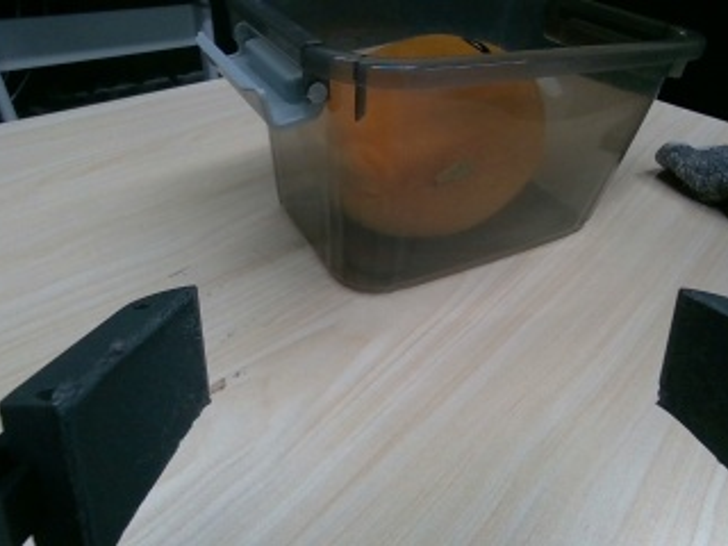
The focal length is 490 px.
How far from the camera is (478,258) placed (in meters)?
0.292

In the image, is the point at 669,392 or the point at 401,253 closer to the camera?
the point at 669,392

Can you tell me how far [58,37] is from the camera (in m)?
1.699

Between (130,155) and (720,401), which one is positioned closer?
(720,401)

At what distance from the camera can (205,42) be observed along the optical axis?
234mm

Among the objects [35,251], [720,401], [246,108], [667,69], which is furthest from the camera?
[246,108]

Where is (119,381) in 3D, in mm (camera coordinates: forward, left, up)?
(64, 31, -14)

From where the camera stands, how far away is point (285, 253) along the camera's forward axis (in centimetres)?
29.8

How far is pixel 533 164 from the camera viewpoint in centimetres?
26.1

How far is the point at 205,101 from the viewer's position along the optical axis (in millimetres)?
472

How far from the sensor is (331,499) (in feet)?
0.603

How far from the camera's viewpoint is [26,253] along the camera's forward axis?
0.284 meters

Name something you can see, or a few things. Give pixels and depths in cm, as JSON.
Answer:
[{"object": "round orange fruit", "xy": [435, 137], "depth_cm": 21.8}, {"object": "grey side latch", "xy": [262, 76], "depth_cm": 22.0}]

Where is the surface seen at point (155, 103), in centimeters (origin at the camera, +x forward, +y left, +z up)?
(46.0, 19.1, 15.6)

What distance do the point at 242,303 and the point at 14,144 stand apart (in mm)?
262

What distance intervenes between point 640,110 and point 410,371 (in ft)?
0.651

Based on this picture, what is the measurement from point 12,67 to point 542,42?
1.907m

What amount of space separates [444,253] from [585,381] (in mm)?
98
